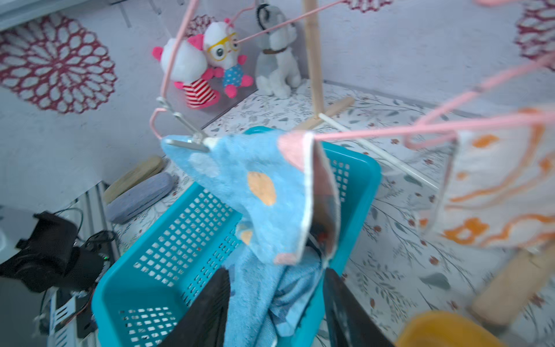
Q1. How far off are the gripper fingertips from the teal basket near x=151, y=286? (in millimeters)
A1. 307 mm

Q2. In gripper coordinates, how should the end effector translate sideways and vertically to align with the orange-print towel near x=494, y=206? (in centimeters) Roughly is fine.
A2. Right by 22 cm, down by 3 cm

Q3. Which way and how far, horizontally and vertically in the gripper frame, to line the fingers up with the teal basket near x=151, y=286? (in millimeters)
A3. Left by 195 mm, down by 198 mm

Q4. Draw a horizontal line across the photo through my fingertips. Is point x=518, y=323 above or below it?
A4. Below

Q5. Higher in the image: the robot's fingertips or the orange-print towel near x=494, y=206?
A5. The orange-print towel near x=494, y=206

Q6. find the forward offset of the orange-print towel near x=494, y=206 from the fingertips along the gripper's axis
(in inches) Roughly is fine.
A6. 4 in

